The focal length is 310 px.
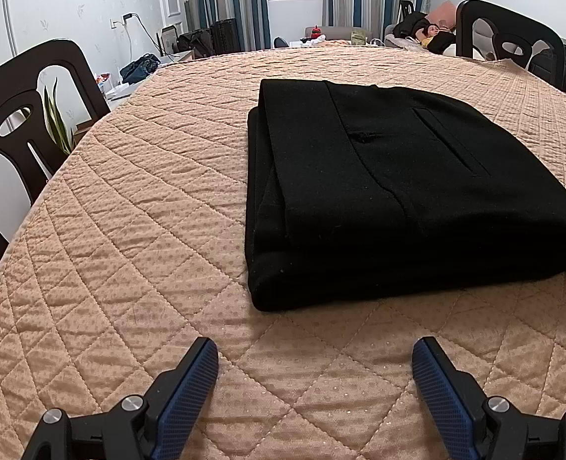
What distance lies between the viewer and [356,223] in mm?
121

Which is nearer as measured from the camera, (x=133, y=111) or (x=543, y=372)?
(x=543, y=372)

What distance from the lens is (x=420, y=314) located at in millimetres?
121

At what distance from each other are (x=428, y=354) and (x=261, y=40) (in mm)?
4273

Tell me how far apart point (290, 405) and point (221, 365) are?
0.03m

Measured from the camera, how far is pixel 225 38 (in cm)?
318.7

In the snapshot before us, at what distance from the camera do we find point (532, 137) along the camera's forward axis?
251 mm

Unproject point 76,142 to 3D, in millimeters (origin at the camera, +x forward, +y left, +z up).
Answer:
(1382, 1154, 508)

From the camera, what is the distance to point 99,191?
22.2 cm

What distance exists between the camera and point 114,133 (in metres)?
0.31

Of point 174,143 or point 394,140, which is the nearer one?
point 394,140

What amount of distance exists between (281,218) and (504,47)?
0.86 m

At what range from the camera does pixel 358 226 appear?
12.1 centimetres

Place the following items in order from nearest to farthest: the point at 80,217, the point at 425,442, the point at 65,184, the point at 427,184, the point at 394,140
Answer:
the point at 425,442 < the point at 427,184 < the point at 394,140 < the point at 80,217 < the point at 65,184

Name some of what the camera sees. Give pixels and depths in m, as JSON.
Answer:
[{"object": "table", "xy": [118, 265], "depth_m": 0.159}]

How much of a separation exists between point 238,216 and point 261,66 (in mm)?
373

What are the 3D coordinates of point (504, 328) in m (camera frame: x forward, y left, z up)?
(0.109, -0.102, -0.044)

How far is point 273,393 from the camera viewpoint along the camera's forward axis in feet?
0.34
